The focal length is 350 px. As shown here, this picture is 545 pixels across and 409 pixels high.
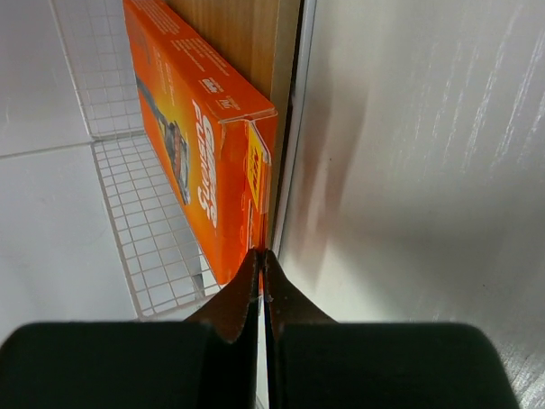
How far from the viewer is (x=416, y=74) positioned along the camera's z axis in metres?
0.094

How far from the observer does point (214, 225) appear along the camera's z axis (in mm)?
163

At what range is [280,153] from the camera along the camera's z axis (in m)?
0.158

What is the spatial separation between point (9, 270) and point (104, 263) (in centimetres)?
9.4

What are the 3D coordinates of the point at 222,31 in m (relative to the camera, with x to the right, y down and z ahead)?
(-0.023, -0.080, 0.163)

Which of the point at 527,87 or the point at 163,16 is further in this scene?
the point at 163,16

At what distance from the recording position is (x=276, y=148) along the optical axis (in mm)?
155

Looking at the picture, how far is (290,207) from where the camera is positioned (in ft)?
0.583

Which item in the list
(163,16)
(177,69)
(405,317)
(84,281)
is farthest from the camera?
(84,281)

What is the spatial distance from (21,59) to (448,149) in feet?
1.041

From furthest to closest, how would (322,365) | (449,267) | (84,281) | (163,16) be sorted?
1. (84,281)
2. (163,16)
3. (449,267)
4. (322,365)

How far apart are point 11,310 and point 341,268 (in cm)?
41.6

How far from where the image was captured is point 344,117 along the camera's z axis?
0.124 metres

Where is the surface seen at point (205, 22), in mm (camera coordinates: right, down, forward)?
(-34, -92, 177)

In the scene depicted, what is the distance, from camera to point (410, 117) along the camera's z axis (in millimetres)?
100

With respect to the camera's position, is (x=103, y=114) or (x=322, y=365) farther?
(x=103, y=114)

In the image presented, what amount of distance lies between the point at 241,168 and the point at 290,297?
0.198ft

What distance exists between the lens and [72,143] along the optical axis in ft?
1.116

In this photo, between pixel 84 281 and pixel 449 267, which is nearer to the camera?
pixel 449 267

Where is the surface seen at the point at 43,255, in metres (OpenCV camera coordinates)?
(-0.253, 0.056, 0.379)

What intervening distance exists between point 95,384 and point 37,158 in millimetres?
374

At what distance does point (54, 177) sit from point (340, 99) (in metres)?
0.331

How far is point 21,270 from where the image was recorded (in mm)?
375
